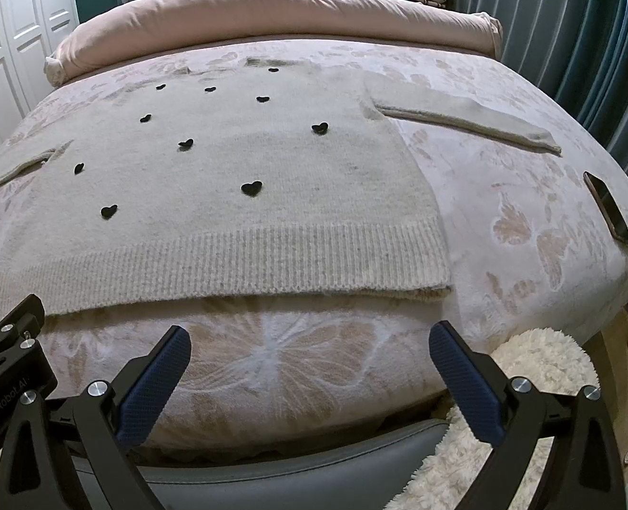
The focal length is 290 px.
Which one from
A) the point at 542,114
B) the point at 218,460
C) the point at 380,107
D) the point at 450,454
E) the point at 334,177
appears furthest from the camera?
the point at 542,114

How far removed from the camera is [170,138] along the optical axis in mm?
323

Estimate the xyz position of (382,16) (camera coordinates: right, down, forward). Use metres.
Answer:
(0.225, -0.748, 0.681)

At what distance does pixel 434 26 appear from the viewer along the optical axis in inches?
28.37

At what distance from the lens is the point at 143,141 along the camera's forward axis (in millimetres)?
321

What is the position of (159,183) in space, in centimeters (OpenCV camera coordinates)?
(-16.3, -7.5, 27.2)

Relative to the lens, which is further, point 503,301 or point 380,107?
point 380,107

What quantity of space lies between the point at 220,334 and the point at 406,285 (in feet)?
0.46

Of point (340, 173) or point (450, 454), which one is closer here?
point (450, 454)

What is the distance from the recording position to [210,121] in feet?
1.14

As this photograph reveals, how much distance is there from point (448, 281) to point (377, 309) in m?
0.06

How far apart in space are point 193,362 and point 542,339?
0.904 ft

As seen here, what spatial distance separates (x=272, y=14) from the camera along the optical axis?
63.4cm

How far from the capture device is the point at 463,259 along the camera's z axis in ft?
0.78

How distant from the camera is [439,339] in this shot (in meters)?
0.10

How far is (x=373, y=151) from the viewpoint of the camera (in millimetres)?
300

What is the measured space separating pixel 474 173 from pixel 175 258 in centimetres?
34.3
